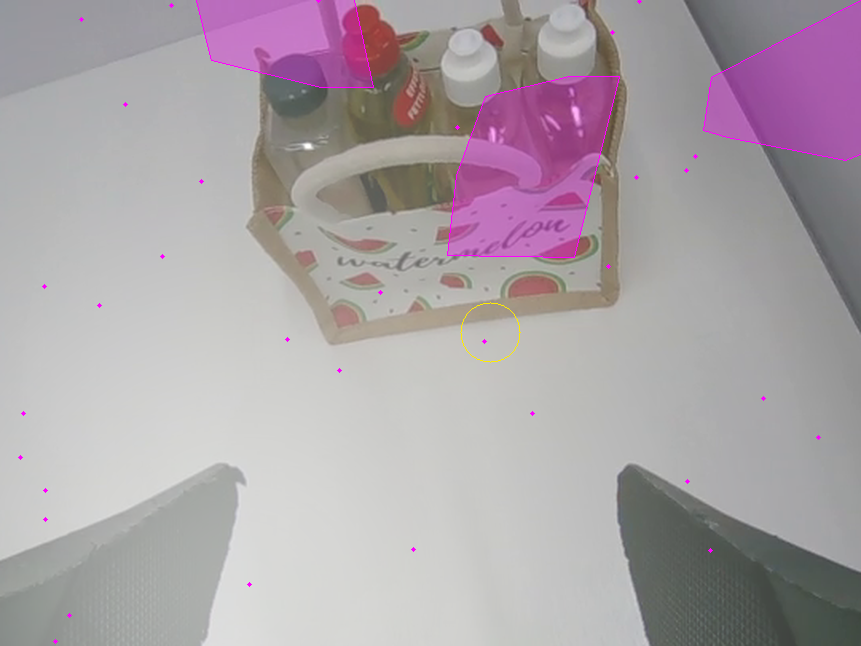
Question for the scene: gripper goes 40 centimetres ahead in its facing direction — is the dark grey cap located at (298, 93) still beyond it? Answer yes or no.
no

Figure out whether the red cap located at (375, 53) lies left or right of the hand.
left

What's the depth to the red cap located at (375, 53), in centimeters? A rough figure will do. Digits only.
32

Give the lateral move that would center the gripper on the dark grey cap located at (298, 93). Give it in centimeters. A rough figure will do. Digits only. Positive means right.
-7

